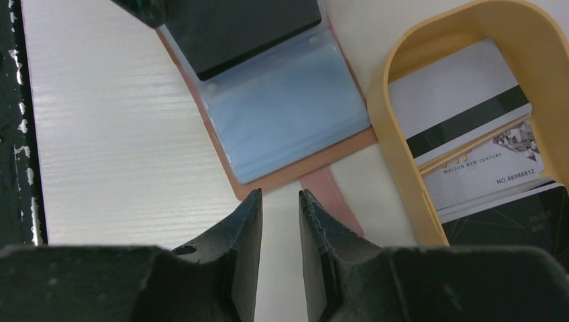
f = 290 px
Estimate depth: the surface at (x=55, y=284). Use centimeters. Roughly is fine. Say it as you would aloud.
three centimetres
Looking from the camera, how much further away is the surface at (x=75, y=80) than the surface at (x=315, y=218) in centimeters? Roughly is fine. Say it as you would aloud.
nine centimetres
camera to the surface at (x=284, y=37) distance pls
Use centimeters. Roughly is fine. Say it as you would aloud.
eighteen centimetres
How far does the camera sit from the surface at (x=429, y=28) in centimeters? Roughly is fine. Say it as you would aloud.
sixteen centimetres
